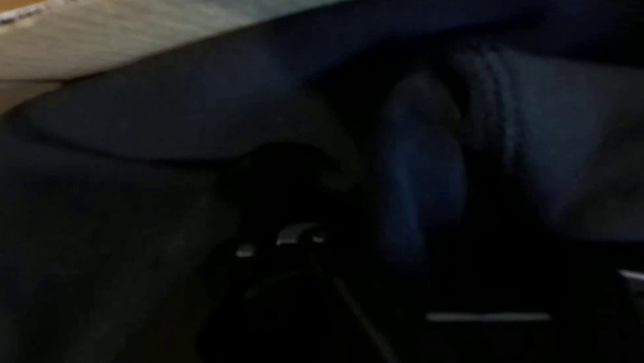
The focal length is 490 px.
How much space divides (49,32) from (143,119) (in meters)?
0.033

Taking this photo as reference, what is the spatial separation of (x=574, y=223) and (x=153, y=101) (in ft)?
0.364

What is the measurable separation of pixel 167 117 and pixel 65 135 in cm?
3.3

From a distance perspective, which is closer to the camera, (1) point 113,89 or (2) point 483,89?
(2) point 483,89

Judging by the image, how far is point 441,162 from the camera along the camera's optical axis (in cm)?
11.2

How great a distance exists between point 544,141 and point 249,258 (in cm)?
7.3

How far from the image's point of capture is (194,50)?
0.130 metres

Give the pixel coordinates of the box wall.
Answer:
(140, 26)

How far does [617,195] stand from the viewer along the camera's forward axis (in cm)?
10.7

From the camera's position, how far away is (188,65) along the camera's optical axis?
130 mm

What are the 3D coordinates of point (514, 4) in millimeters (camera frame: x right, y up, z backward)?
(45, 41, -110)

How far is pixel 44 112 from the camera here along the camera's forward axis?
5.57 inches

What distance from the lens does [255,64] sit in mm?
125

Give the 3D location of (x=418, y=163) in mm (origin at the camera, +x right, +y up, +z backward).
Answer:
(22, 4, -111)

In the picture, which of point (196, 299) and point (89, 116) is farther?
point (89, 116)

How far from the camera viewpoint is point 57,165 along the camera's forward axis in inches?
5.78

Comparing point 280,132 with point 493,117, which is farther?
point 280,132

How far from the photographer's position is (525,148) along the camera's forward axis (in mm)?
107
